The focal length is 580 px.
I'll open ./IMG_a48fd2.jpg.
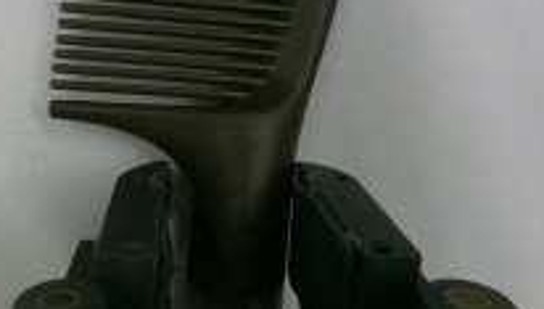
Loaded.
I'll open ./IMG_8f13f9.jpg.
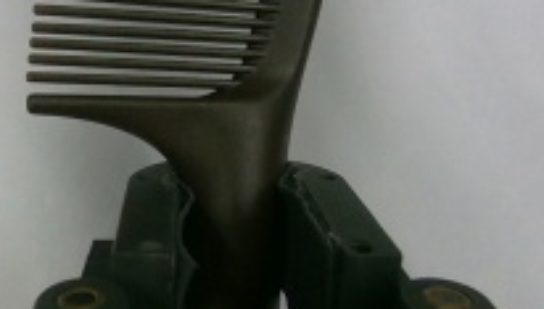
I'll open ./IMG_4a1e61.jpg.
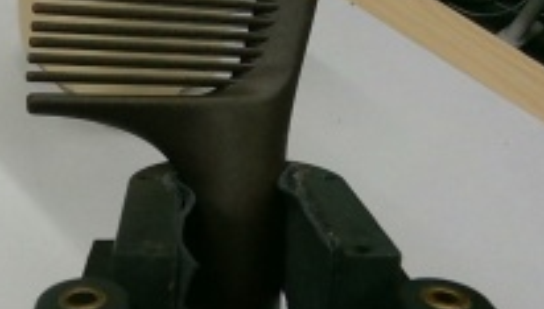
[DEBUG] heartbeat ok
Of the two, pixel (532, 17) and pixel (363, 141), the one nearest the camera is pixel (363, 141).
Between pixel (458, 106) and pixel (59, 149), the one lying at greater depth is pixel (458, 106).
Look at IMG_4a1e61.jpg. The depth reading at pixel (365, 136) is 29.7 centimetres.
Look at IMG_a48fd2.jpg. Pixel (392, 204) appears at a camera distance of 12.8 centimetres.
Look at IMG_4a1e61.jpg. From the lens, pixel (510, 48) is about 43.1 centimetres away.
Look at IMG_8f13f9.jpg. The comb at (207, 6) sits 8.8 centimetres from the camera.
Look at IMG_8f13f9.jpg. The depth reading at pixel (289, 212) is 8.9 centimetres.
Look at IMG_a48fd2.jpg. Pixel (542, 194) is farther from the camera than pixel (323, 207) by 5.7 centimetres.
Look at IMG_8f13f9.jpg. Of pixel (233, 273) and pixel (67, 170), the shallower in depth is pixel (233, 273).
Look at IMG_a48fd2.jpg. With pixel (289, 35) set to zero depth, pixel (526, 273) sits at 5.1 centimetres.
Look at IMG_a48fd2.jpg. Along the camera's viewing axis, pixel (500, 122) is 13.4 centimetres out.
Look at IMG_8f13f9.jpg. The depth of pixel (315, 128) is 15.4 centimetres.
